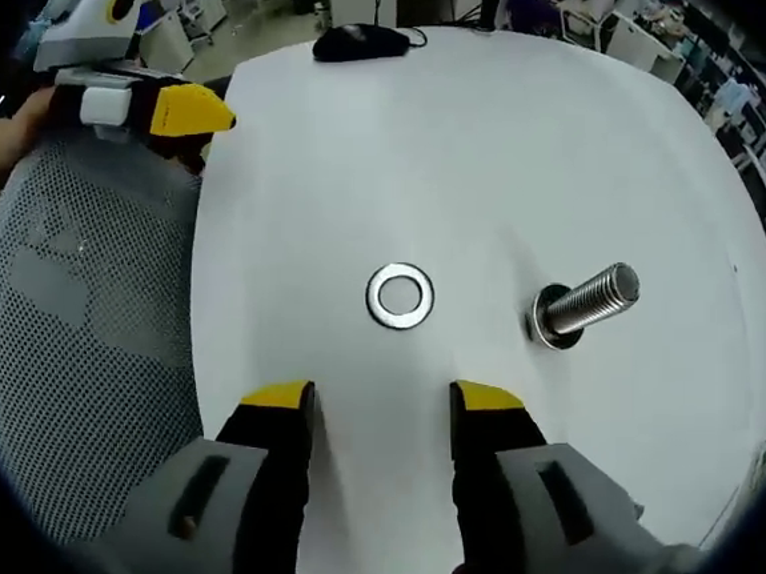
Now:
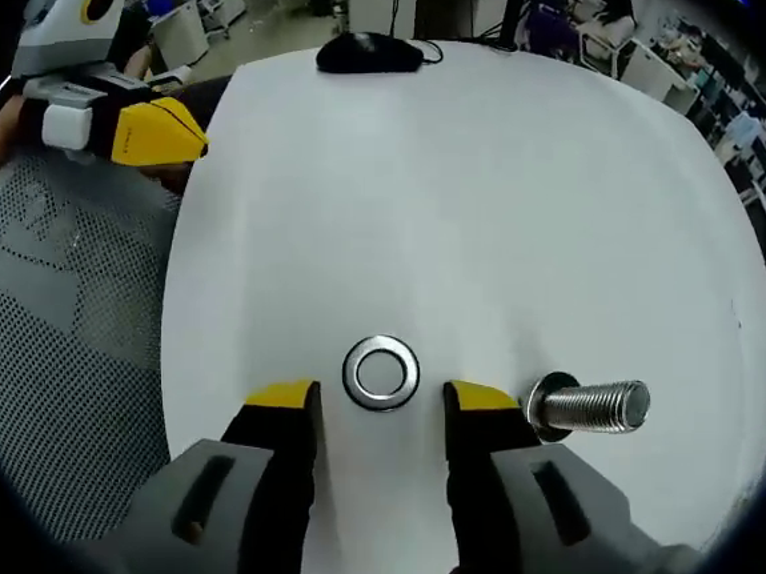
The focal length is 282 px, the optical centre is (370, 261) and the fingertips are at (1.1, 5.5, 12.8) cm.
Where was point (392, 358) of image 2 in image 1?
[409, 283]
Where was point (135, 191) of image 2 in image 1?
[158, 171]
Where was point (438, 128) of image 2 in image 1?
[429, 101]
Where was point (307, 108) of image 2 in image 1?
[307, 95]
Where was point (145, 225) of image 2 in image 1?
[169, 200]
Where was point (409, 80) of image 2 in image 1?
[399, 64]
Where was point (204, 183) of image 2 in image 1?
[223, 162]
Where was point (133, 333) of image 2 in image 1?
[147, 321]
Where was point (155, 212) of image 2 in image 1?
[178, 189]
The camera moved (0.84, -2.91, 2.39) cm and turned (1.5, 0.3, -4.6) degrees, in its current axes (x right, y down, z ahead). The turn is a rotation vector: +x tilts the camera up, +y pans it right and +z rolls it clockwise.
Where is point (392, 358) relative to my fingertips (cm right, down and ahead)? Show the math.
In image 1: (409, 283)
Lens distortion: small
Without the rotation = (409, 283) rotated by (-1.5, -0.3, 4.6) degrees = (405, 293)
Disparity in y = 293 − 358 = -65 px
Pixels from centre = 293 − 261 = 32 px
Depth = (focal length × move down − pixels from centre × move ahead) / disparity = (282 × (-2.91) − 32 × 2.39) / (-65) = (-820.62 − 76.48) / (-65) = -897.1 / (-65) = 13.8 cm
Right of the camera ≈ 1.1 cm
Down from the camera ≈ 5.0 cm
From the fingertips = (right, down, depth) − fingertips = (1.1, 5.0, 13.8) − (1.1, 5.5, 12.8) = (0.0, -0.5, 1.0) cm
Between the fingers? maybe
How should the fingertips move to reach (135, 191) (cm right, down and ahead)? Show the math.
In image 1: (158, 171)
Lens distortion: too large to triangulate
Estimated depth ≈ 14.9 cm
Right of the camera ≈ -17.4 cm
Down from the camera ≈ -5.2 cm
From the fingertips = (right, down, depth) − fingertips = (-17.4, -5.2, 14.9) − (1.1, 5.5, 12.8) = (-18.5, -10.7, 2.1) cm
Between the fingers? no
